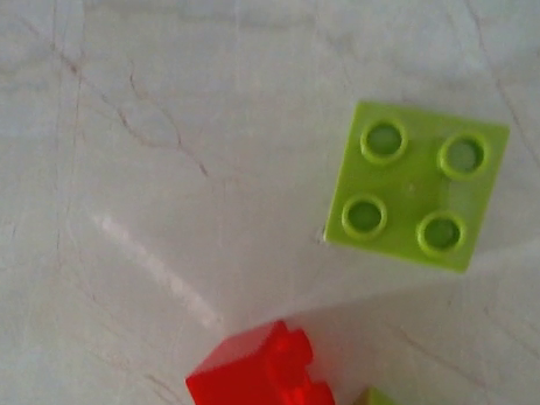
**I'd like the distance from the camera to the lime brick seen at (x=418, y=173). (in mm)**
95 millimeters

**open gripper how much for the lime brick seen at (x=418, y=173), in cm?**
3 centimeters

